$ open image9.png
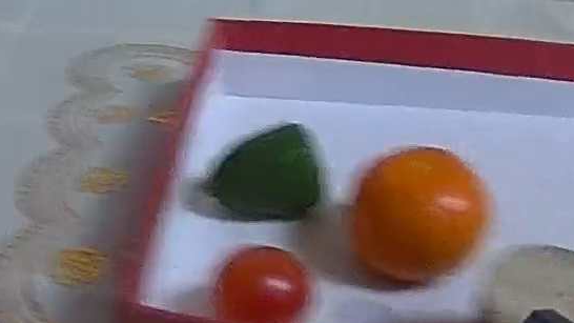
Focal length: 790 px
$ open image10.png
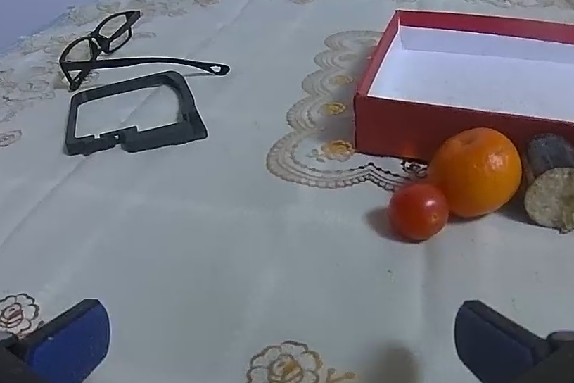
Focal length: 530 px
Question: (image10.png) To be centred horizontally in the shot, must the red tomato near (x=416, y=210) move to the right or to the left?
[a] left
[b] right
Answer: a

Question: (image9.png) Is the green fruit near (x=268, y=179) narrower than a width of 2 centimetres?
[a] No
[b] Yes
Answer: a

